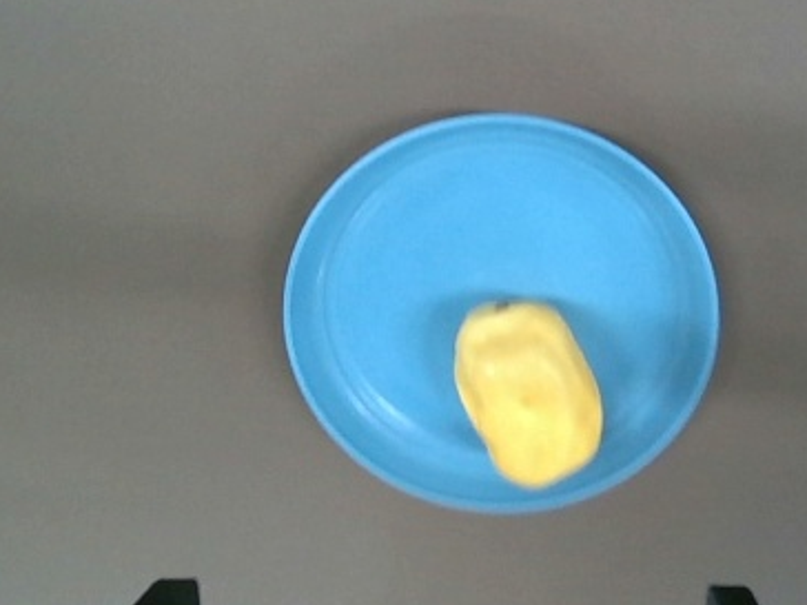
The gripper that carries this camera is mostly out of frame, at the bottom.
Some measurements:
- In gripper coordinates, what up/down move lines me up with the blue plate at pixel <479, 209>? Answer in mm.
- You'd move 70 millimeters up.
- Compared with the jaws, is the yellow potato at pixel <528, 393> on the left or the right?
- Right, I think.
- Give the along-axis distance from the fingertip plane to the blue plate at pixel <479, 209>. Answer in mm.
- About 236 millimeters, forward only.
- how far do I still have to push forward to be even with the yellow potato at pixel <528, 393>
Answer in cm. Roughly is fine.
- 21 centimeters.
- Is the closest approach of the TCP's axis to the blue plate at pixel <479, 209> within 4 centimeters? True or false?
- false
